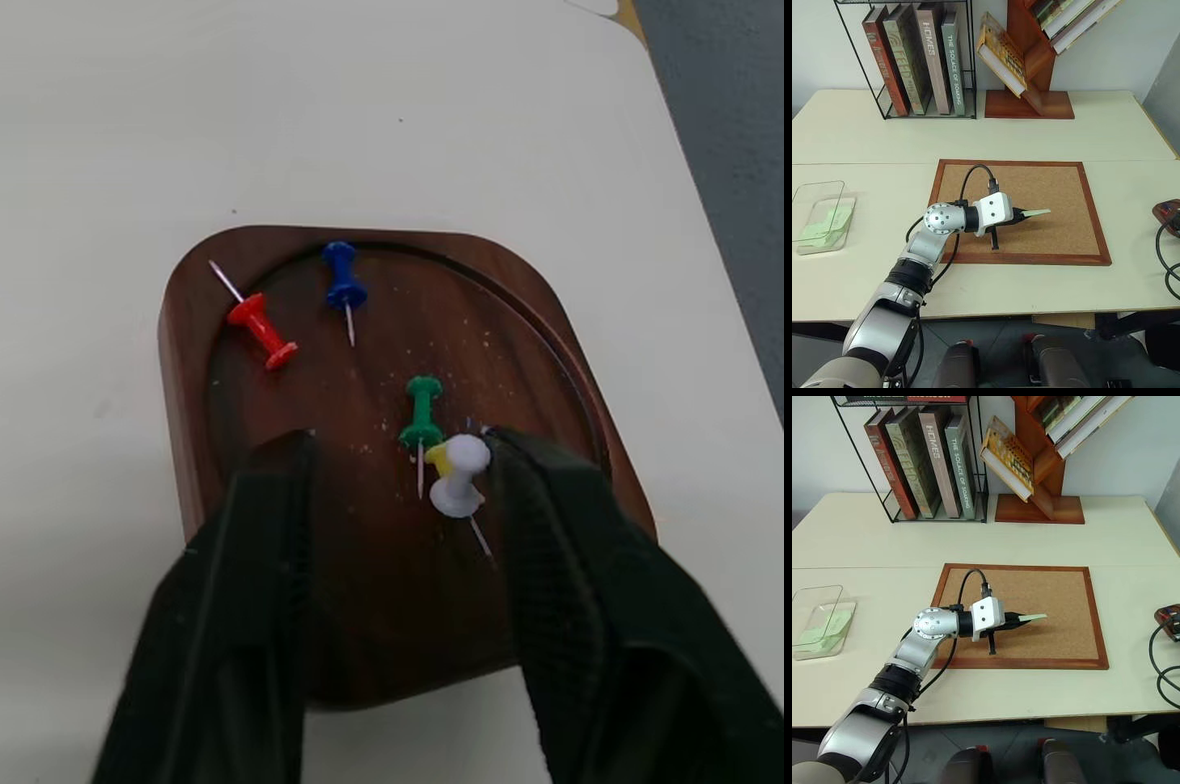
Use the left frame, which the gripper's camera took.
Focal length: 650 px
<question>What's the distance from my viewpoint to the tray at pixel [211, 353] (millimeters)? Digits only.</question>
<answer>115</answer>
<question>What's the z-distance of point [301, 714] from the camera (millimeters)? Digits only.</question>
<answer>70</answer>
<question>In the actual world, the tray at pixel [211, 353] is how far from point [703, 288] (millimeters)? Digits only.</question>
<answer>160</answer>
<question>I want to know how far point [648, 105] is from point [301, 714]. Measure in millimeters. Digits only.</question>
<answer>260</answer>
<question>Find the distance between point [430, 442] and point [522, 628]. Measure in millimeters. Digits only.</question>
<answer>47</answer>
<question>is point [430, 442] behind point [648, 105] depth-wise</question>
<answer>no</answer>
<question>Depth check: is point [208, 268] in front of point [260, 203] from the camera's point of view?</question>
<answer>yes</answer>
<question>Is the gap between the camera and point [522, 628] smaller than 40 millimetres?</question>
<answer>no</answer>
